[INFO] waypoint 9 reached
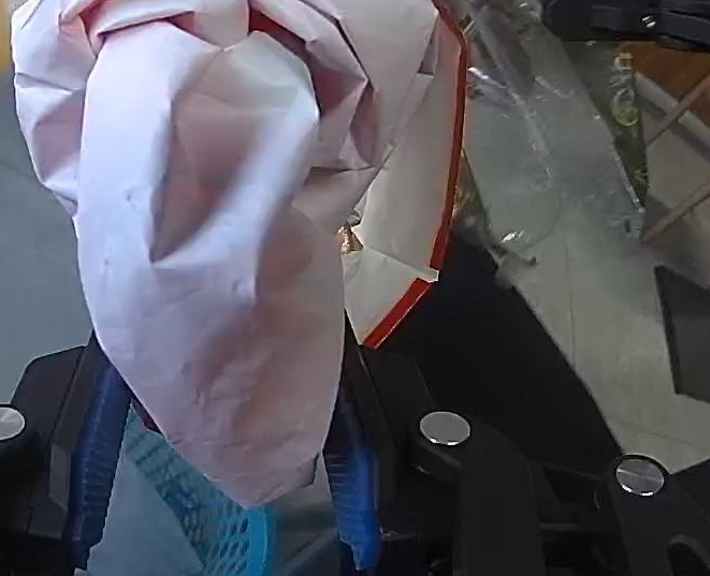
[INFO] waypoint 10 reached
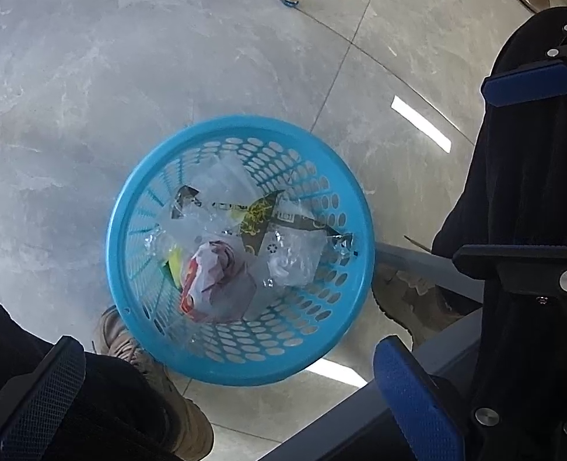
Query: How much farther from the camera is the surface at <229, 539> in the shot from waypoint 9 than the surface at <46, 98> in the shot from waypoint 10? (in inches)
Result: 6.7
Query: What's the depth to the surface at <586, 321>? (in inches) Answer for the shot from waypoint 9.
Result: 59.3
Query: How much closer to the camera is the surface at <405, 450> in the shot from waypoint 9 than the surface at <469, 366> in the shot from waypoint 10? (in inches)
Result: 3.7
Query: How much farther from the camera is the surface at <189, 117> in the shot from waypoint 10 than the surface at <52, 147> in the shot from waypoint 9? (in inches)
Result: 18.0
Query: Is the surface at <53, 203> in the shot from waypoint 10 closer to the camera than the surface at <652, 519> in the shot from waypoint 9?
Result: No.
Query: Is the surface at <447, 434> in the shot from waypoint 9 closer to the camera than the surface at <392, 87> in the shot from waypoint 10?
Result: Yes.
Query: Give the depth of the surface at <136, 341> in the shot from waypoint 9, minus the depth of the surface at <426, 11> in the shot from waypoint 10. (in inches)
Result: -24.7
